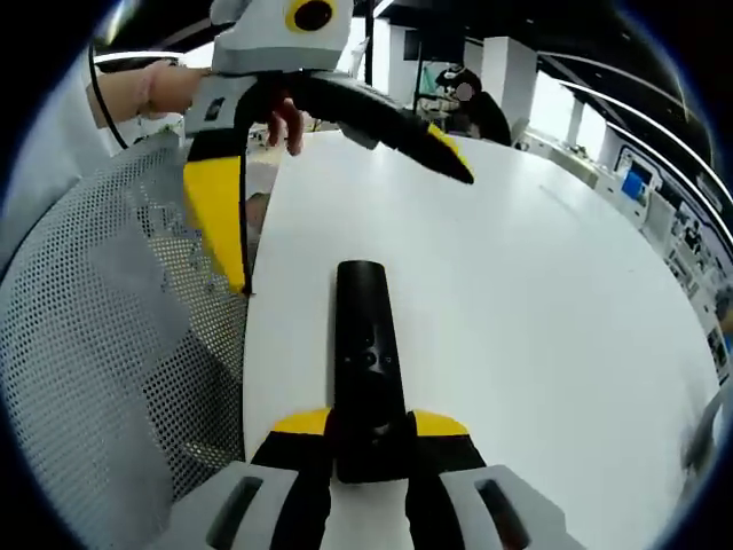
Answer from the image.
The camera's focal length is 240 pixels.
The distance between the lens and the white table located at 515,298 is nineteen centimetres.
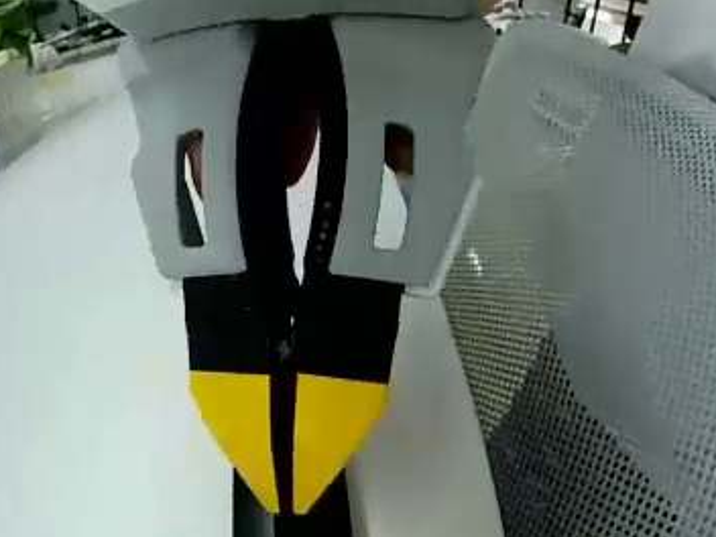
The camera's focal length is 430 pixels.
The distance between the lens and the point at 629,391 is seventeen centimetres.
